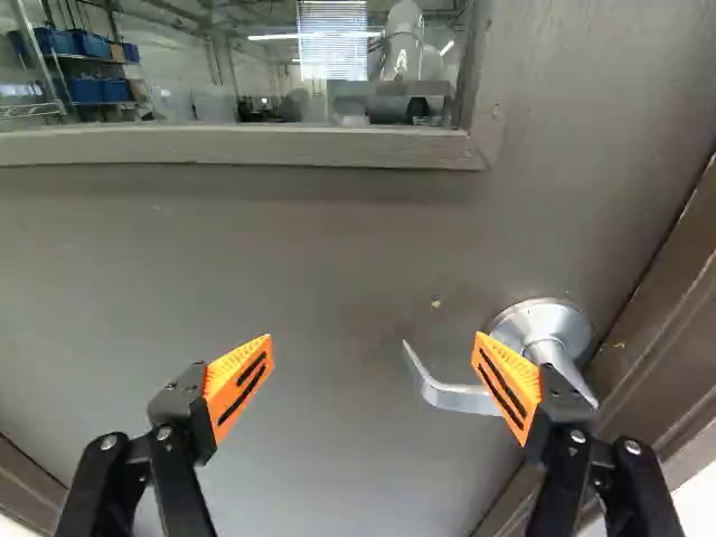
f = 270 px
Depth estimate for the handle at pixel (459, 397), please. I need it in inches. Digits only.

7.6

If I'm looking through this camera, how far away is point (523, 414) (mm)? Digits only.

123

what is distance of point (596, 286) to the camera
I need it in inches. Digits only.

8.4

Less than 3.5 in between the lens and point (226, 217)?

No

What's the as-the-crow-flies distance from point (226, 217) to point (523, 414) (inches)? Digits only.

9.1

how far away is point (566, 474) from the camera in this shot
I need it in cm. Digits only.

8.9

